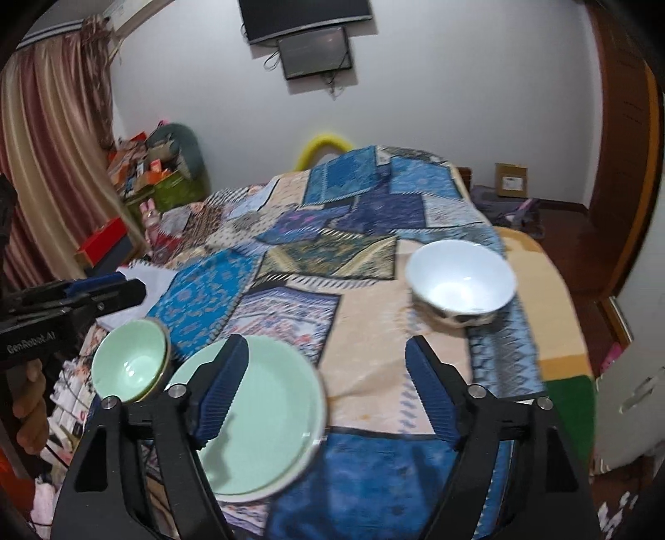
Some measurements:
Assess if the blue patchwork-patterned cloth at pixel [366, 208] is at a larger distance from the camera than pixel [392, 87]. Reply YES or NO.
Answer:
NO
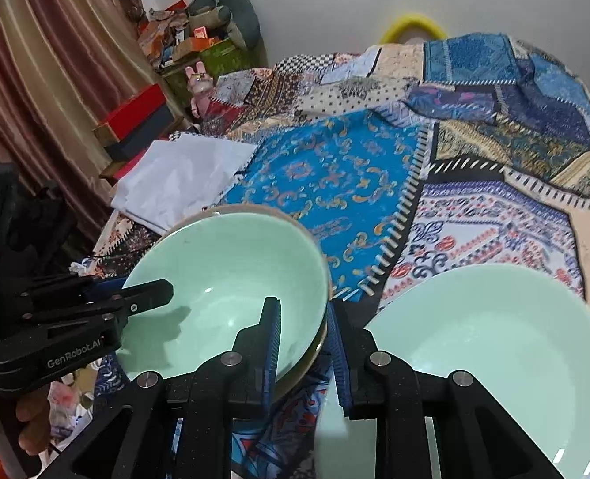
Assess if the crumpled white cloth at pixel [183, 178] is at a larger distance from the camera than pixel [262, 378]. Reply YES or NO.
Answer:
YES
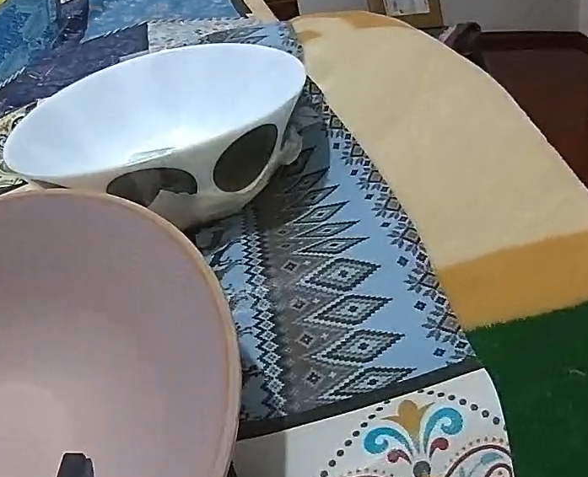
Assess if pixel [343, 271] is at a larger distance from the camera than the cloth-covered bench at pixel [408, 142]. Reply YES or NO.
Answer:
NO
